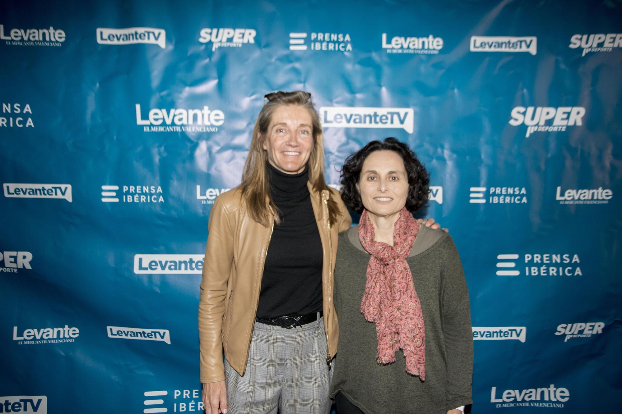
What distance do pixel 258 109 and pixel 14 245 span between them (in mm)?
1813

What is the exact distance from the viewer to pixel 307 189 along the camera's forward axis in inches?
57.2

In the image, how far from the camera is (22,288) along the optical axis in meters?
2.06

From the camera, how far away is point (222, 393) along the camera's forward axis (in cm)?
134

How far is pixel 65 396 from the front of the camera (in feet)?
6.96

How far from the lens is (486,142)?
202cm

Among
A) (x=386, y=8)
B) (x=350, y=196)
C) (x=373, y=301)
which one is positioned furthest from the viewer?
(x=386, y=8)

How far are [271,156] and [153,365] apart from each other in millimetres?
1738

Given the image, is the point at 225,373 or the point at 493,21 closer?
the point at 225,373

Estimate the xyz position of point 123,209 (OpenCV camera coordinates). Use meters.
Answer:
(-1.22, 0.02, 2.04)

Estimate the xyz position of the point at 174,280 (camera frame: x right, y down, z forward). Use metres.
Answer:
(-0.90, 0.49, 2.08)

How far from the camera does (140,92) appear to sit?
199 centimetres

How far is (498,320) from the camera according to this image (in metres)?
2.10

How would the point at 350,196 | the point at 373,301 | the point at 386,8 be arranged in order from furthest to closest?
the point at 386,8 > the point at 350,196 > the point at 373,301

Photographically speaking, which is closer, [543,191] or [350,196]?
[350,196]

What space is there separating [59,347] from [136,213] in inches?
41.2

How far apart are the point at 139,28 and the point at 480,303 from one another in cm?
281

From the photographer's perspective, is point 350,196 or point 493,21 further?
point 493,21

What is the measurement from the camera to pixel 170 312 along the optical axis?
6.86 feet

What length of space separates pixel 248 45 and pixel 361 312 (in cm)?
169

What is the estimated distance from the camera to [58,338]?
6.86 ft

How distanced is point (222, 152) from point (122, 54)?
861 mm

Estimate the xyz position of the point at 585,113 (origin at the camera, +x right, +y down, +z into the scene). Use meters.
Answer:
(1.75, -0.60, 2.01)
